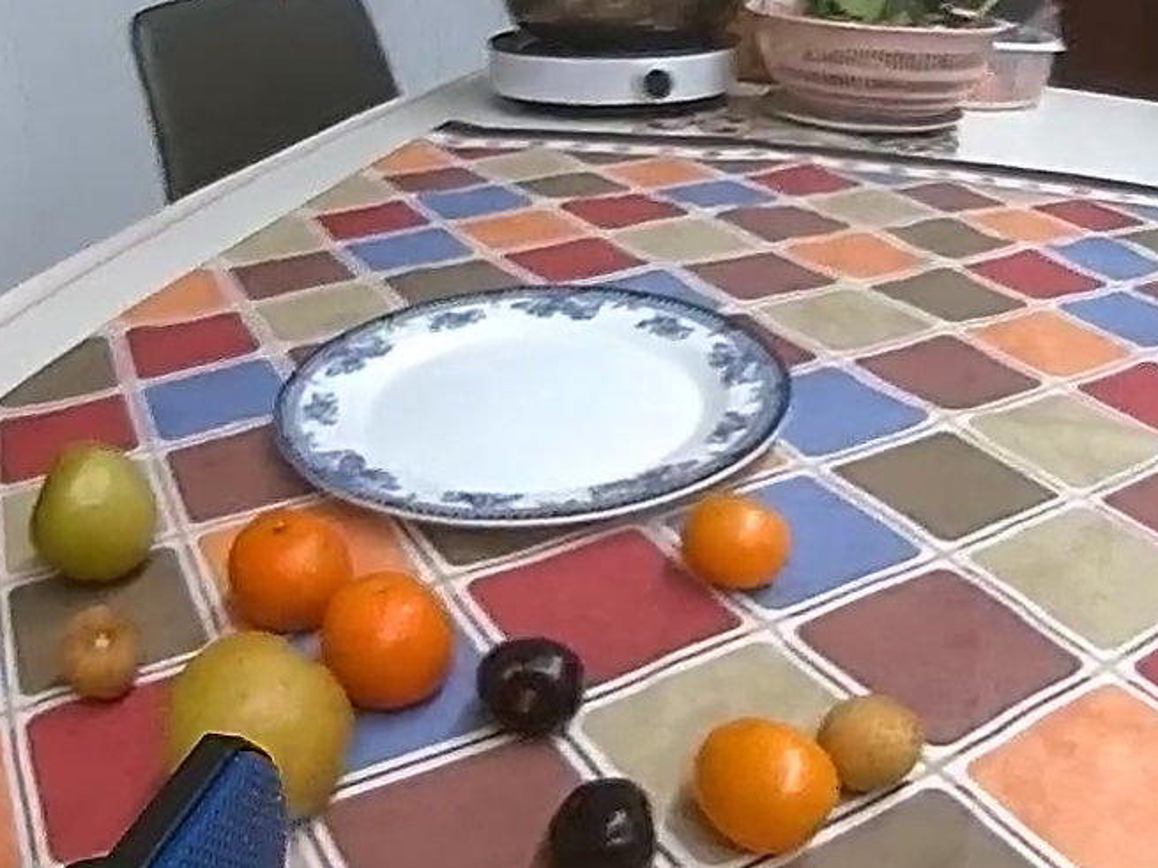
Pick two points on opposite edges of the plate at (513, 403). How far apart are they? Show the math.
Real size ~ 21.1 cm
Opposite edges: (275, 414), (788, 400)
Size in pixels = sqrt((788 - 275)**2 + (414 - 400)**2) = 513 px
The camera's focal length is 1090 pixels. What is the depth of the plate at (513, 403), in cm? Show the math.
Depth = focal length * real size / size in pixels = 1090 * 21.1 / 513 = 44.8 cm
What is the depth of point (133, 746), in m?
0.267
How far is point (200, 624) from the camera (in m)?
0.318
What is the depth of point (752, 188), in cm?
77.1
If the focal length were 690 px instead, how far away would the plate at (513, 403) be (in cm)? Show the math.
Depth = focal length * real size / size in pixels = 690 * 21.1 / 513 = 28.4 cm
